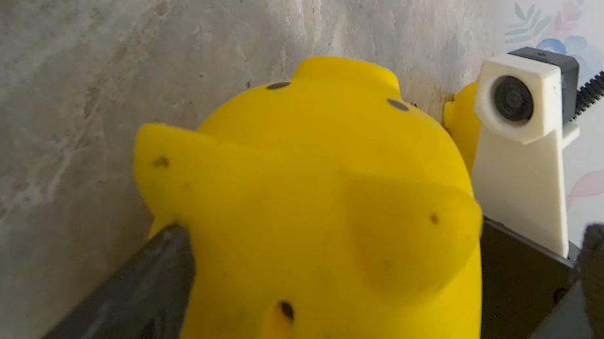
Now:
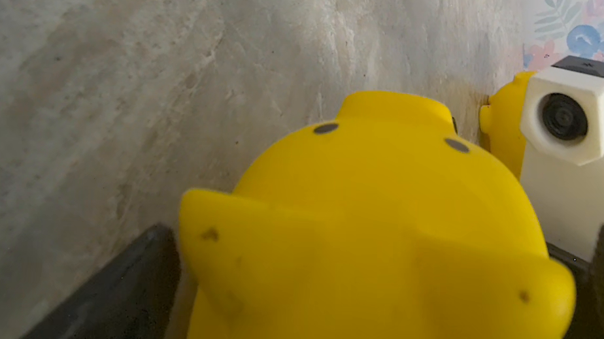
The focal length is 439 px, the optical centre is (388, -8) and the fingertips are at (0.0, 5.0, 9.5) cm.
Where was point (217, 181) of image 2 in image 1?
[179, 108]
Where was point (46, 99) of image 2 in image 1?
out of view
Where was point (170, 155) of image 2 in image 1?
[138, 71]
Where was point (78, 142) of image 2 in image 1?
[54, 39]
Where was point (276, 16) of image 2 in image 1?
out of view
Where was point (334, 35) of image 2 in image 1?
[301, 0]
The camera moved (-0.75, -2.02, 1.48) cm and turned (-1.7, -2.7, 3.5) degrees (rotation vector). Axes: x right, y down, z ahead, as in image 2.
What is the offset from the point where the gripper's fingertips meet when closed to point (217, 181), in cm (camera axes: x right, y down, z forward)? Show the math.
In image 1: (179, 108)
Lens distortion: small
With the camera's turn undone = (179, 108) rotated by (1.7, 2.7, -3.5) degrees = (212, 103)
Disparity in y = 103 − 181 = -78 px
Pixels from centre = 103 − (-8) = 111 px
Depth = (focal length × move down − pixels from centre × move ahead) ÷ disparity = (439 × (-2.02) − 111 × 1.48) ÷ (-78) = (-886.78 − 164.28) ÷ (-78) = -1051.06 ÷ (-78) = 13.5 cm
Right of the camera ≈ -5.3 cm
Down from the camera ≈ 5.4 cm
Offset = (right, down, depth) − fingertips = (-5.3, 5.4, 13.5) − (0.0, 5.0, 9.5) = (-5.3, 0.4, 4.0) cm
If I closed now, would that point be between the fingertips? no
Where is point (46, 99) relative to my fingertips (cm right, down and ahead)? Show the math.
In image 1: out of view, so can't triangulate
Depth ≈ 9.7 cm
Right of the camera ≈ -7.6 cm
Down from the camera ≈ 2.2 cm
Offset = (right, down, depth) − fingertips = (-7.6, 2.2, 9.7) − (0.0, 5.0, 9.5) = (-7.6, -2.8, 0.2) cm
If I closed now, would that point be between the fingertips? no
